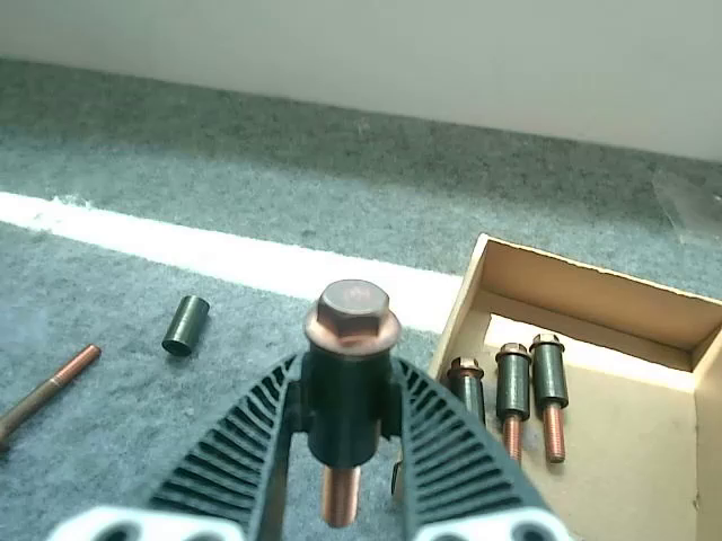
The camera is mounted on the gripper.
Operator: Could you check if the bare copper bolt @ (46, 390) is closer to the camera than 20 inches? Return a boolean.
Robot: true
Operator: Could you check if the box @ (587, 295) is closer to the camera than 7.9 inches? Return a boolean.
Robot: false
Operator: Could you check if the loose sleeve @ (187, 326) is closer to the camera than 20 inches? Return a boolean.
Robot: true
